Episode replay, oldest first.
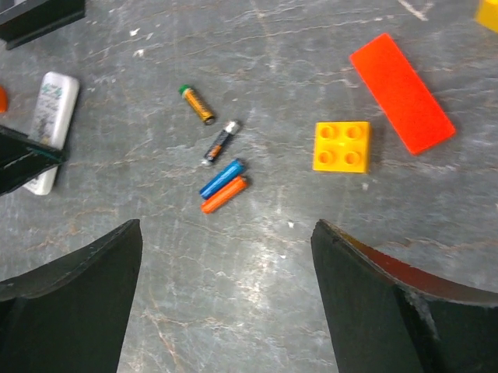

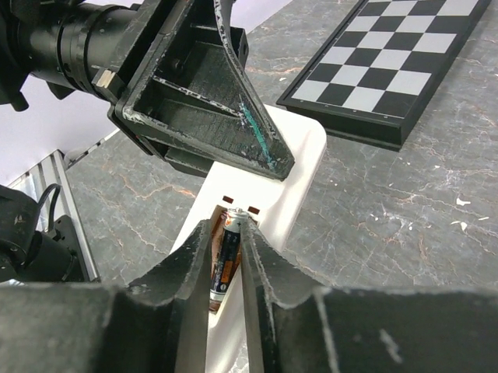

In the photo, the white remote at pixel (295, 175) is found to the right of the gripper.
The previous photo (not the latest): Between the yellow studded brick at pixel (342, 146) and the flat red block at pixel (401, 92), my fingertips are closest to the yellow studded brick.
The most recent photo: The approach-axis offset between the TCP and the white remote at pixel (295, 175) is 2.4 centimetres.
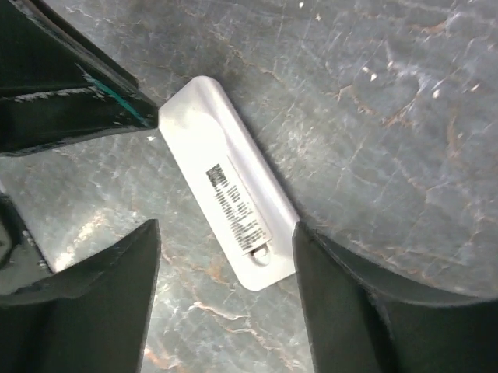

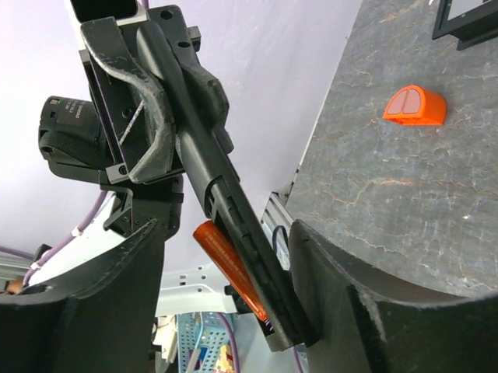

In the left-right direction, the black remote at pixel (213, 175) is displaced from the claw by 0.4 centimetres to the left.
